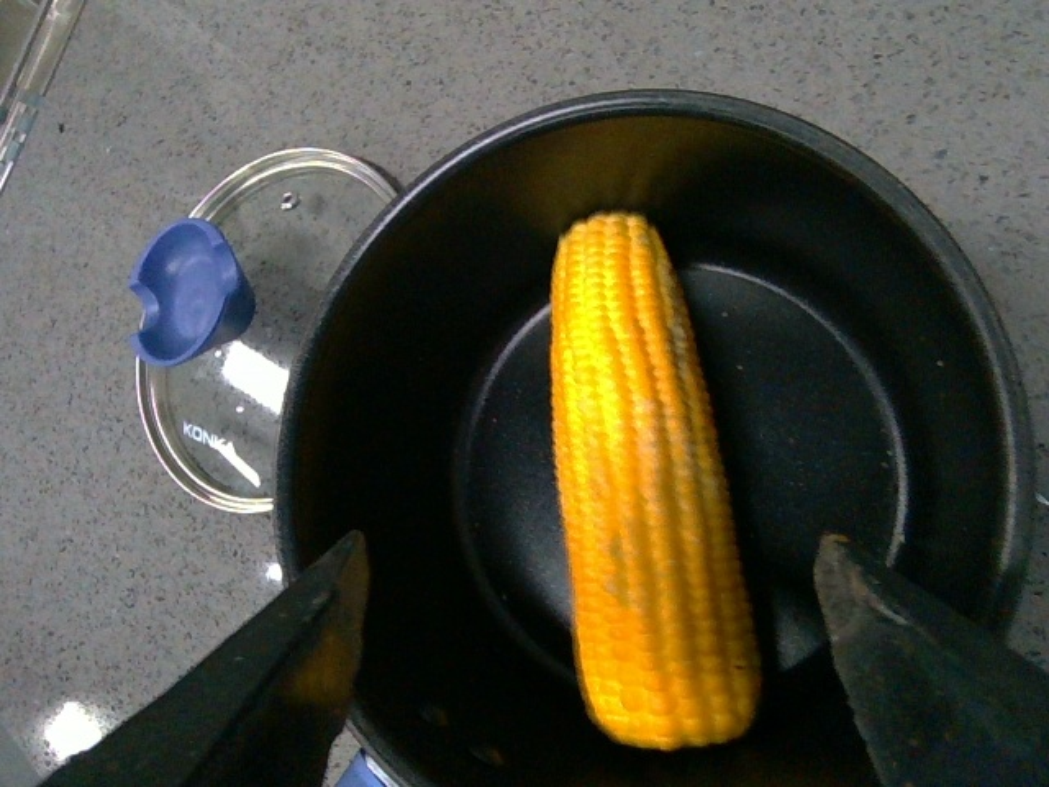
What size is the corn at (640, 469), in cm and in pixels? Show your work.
Real size ~ 14.9 cm
Endpoints: (604, 216), (680, 746)
Apparent size = sqrt((680 - 604)**2 + (746 - 216)**2) = 535 px
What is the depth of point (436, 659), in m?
0.193
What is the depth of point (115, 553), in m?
0.331
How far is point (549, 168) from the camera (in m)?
0.176
